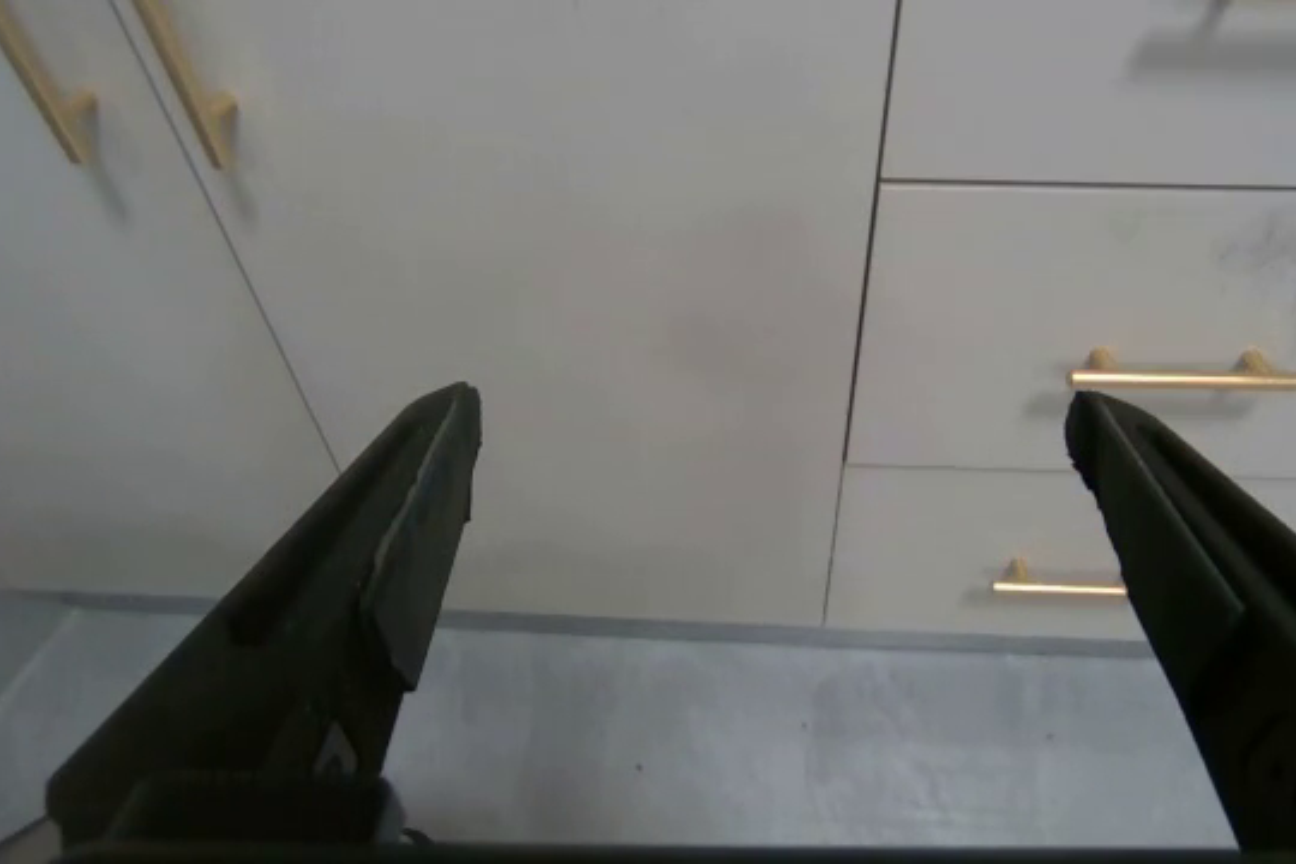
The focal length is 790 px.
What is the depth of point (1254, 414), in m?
0.502
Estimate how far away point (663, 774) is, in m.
0.706
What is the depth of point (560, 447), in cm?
55.0
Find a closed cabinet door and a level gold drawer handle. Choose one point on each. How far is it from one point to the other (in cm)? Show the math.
Closed cabinet door: at (558, 286), depth ≈ 46.1 cm
Level gold drawer handle: at (1194, 373), depth ≈ 46.9 cm
Gap across the image ≈ 38.3 cm
Depth gap = 46.9 - 46.1 = 0.8 cm
Total distance = √(gap across the image² + depth gap²) = √(38.3² + 0.8²) = 38.3 cm
